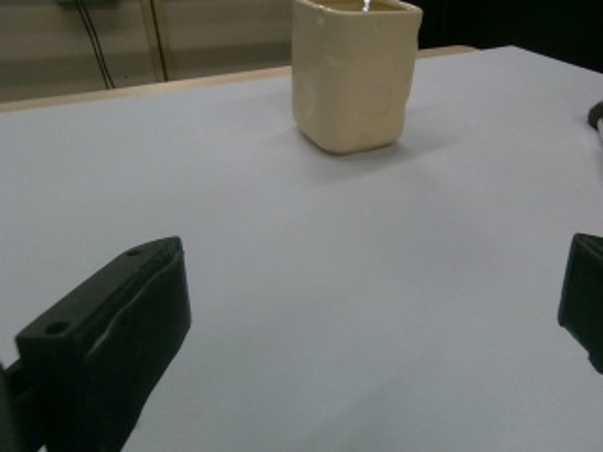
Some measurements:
### Check if the point at 204,375 is closer to camera than the cream square cup at 355,74. Write 1 for yes and 0 for no.
1

### Tell me how far into the scene the point at 385,347 sits, measured from the camera. Answer in cm.
approx. 18.9cm

### The point at 343,100 is how far from the cream square cup at 355,74 in cm?
approx. 2.1cm

